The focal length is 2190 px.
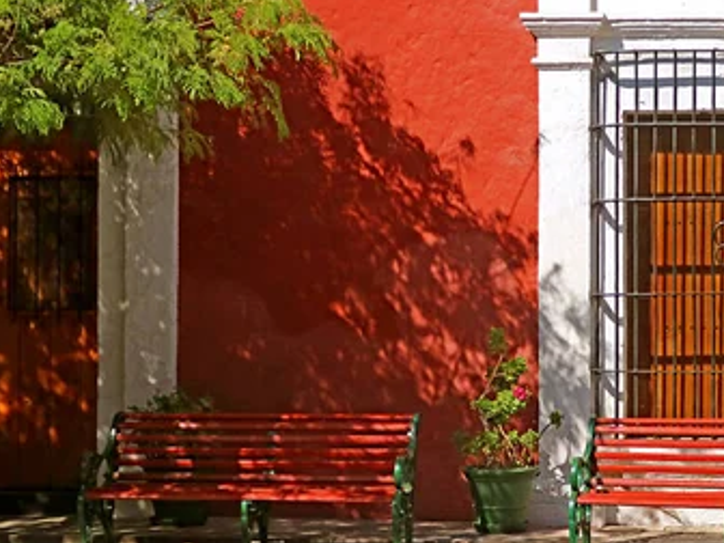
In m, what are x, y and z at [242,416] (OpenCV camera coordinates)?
(-0.64, 0.78, 11.69)

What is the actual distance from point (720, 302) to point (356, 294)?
205 centimetres

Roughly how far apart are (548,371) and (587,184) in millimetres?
1071

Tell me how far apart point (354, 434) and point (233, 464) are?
2.21ft

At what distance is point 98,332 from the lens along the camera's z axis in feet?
42.0

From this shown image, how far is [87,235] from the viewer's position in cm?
1307

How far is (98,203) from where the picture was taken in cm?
1285

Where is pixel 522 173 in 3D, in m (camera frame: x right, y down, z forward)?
(0.90, -0.55, 12.31)

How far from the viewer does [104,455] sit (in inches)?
452

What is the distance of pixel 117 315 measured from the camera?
12.6 m

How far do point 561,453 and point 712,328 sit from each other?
1095mm

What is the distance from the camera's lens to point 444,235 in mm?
12393

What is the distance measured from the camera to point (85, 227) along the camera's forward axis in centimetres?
1307

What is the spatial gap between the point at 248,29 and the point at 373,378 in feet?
9.06

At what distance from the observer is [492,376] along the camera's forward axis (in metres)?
12.1

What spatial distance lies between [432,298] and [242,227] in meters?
1.17

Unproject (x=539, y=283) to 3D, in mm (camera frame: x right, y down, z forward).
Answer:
(998, 67, 12276)

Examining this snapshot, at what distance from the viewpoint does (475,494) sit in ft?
38.8
